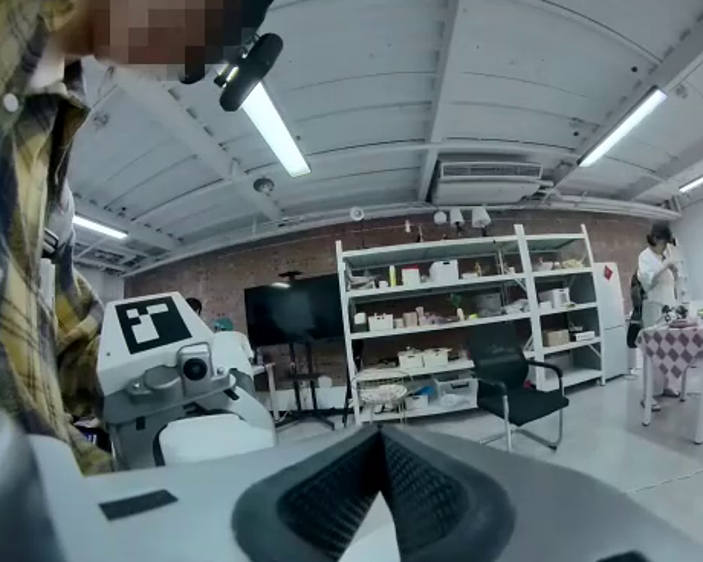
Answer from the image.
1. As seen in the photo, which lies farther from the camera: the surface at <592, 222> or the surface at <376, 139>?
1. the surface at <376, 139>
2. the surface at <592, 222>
2
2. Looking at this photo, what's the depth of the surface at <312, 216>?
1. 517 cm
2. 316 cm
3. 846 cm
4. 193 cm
2
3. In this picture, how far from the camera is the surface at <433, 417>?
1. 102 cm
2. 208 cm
2
